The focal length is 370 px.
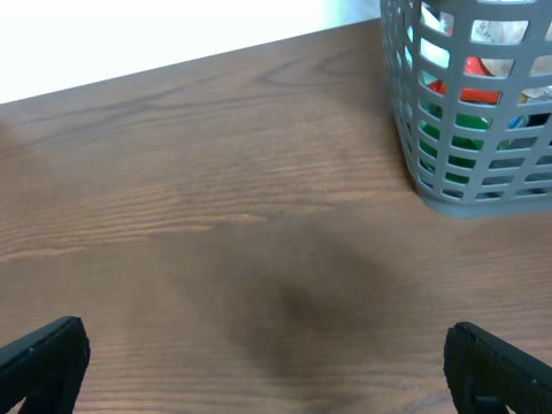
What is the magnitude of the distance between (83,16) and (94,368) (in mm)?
515

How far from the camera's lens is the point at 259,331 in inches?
13.34

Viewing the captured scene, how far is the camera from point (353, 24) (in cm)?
59.8

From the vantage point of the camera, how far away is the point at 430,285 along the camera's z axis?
33.5 cm

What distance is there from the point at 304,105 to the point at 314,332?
0.306 metres

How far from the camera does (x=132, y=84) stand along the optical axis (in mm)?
622

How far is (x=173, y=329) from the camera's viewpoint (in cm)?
35.5

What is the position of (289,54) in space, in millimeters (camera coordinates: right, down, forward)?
(20, -238, 583)

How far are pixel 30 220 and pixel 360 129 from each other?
0.441 m

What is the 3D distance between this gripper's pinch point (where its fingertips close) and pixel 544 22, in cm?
19.8

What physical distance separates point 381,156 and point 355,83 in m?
0.141

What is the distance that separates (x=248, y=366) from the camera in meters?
0.323

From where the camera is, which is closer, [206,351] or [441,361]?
[441,361]

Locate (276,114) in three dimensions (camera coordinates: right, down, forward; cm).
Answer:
(0.0, -12.5, 50.7)

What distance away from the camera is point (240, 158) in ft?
1.546

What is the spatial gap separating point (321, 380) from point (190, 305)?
0.469ft

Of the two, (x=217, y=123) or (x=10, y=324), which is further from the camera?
(x=217, y=123)

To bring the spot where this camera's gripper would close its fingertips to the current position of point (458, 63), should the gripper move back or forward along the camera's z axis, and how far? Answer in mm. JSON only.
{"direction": "forward", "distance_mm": 120}

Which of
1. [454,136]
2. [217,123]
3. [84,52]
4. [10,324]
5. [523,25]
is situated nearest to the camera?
[523,25]

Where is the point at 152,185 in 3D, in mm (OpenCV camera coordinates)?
(-158, -27, 473)

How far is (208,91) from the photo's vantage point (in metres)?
0.567

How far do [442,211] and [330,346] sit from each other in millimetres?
172

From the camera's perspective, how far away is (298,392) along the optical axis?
11.99 inches

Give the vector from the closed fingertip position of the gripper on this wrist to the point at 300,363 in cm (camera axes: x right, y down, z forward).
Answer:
(2.4, 10.0, 22.2)

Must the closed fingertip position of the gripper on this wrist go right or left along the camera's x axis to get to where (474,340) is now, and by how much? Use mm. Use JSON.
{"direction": "right", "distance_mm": 48}

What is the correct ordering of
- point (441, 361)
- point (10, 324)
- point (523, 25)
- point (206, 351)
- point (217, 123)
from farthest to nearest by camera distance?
1. point (217, 123)
2. point (10, 324)
3. point (206, 351)
4. point (441, 361)
5. point (523, 25)

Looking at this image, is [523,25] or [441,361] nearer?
[523,25]
